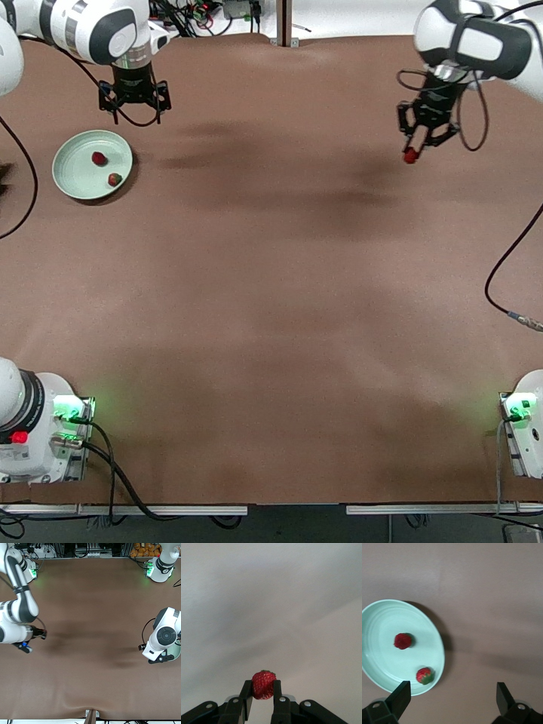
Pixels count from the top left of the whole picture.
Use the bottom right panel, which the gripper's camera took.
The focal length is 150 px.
(1) Is the plate seen at (371, 667) right of the gripper or left of it? Reply in plain English.
Solution: To grasp the plate seen at (371, 667), the jaws have to slide left.
(2) How far ahead, along the approach direction, is the plate seen at (371, 667) from the gripper fingers? Reply in plain English.
Solution: Depth-wise, along the approach, the plate seen at (371, 667) lies in front of the fingers by 6.0in.
